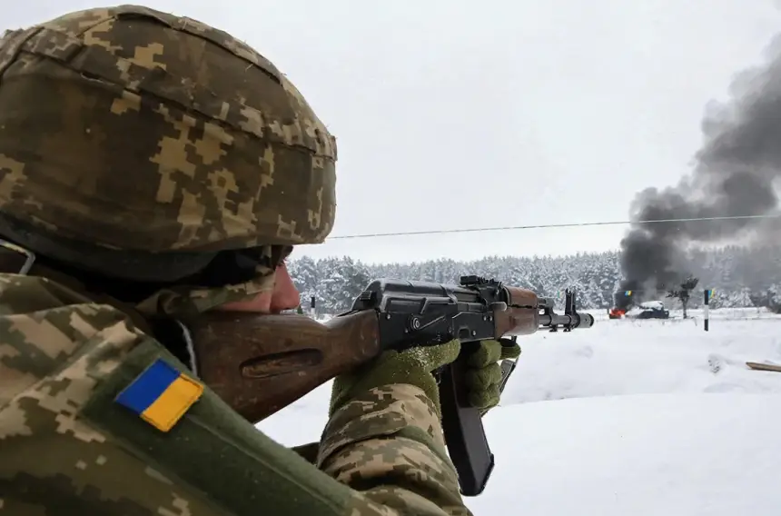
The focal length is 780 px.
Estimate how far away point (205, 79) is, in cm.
67.9
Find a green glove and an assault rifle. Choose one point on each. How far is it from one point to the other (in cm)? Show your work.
Green glove: at (396, 372), depth ≈ 86.9 cm
Assault rifle: at (365, 336), depth ≈ 91.9 cm
Offset across the image ≈ 5.0 cm
Depth offset = 91.9 - 86.9 = 5.0 cm
Straight-line distance = √(offset across the image² + depth offset²) = √(5.0² + 5.0²) = 7.1 cm
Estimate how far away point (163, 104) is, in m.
0.656
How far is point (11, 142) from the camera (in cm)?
64.3
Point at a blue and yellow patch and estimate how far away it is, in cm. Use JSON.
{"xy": [161, 395], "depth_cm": 51.7}
